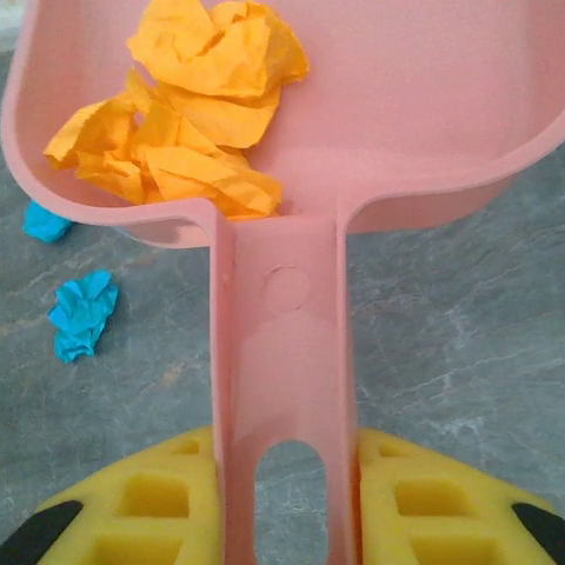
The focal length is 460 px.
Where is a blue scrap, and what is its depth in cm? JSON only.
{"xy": [82, 311], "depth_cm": 34.5}
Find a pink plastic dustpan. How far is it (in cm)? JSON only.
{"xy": [427, 100], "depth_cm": 12.4}
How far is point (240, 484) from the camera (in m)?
0.08
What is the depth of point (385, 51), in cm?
12.7
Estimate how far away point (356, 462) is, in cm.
7.7
